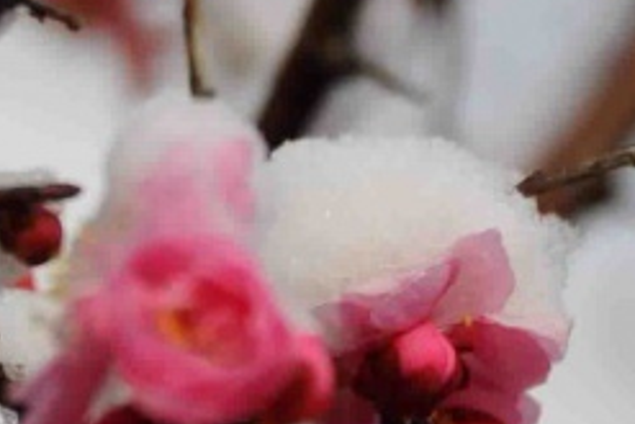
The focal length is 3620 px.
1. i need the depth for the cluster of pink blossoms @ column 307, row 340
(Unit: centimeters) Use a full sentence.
The depth of the cluster of pink blossoms @ column 307, row 340 is 30.3 centimetres.
